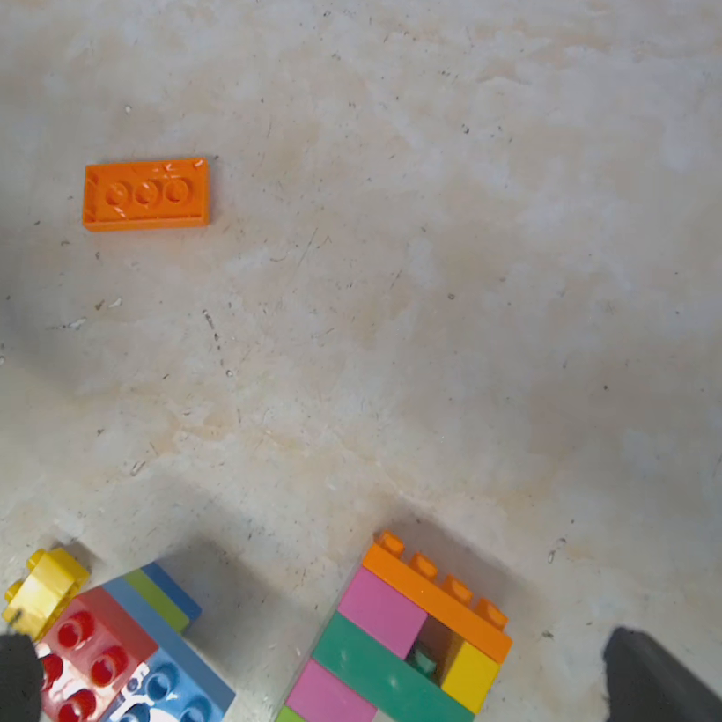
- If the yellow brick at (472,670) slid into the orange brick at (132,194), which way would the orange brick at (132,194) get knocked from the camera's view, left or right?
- Left.
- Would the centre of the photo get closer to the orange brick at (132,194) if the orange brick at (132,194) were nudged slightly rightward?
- Yes.
